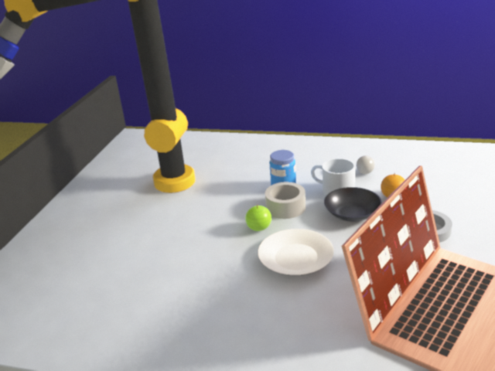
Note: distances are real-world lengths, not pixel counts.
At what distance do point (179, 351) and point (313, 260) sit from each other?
37.5 centimetres

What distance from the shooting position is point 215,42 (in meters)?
3.752

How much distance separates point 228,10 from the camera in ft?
11.885

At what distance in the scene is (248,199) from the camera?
1550mm

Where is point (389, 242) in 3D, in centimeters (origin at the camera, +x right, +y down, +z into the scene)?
(27.5, 11.0, 111.1)

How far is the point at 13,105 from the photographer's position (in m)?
4.419

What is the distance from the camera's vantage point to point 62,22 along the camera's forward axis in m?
3.954

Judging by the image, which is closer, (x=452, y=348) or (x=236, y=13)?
(x=452, y=348)

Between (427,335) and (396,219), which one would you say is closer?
(427,335)

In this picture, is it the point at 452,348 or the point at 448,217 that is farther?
the point at 448,217

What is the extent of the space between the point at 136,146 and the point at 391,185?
0.860 metres

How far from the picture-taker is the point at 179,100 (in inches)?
159.08

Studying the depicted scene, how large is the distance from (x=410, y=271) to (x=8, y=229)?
98.4 cm

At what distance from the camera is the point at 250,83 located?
3843 millimetres

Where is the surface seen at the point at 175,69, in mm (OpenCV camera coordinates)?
(-490, -792, 3925)

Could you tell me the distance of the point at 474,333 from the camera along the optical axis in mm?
1058

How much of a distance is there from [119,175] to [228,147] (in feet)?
1.159
